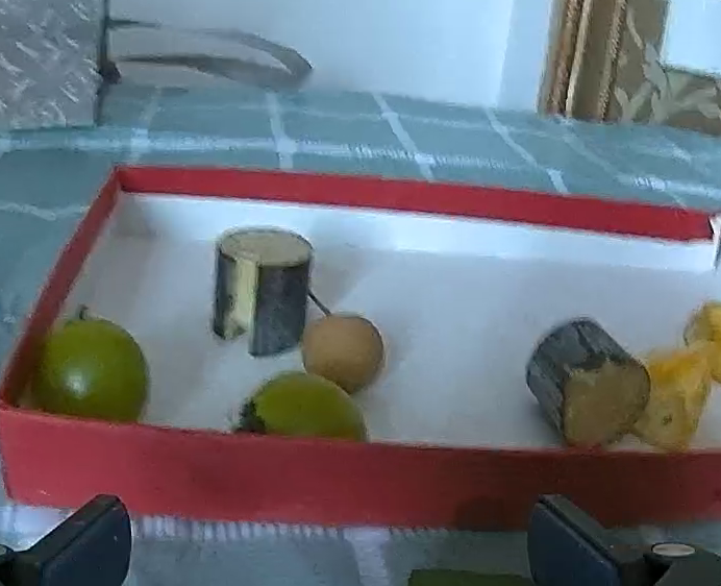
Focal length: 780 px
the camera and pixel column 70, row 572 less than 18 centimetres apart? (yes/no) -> Yes.
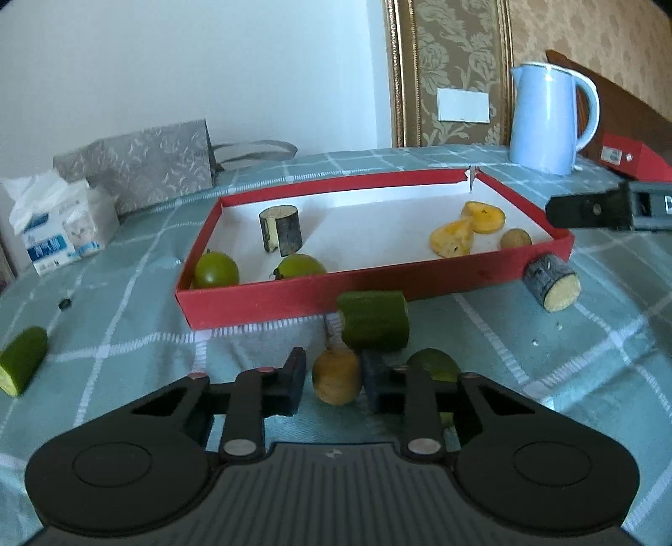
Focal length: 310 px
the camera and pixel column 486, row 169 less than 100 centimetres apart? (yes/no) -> Yes.
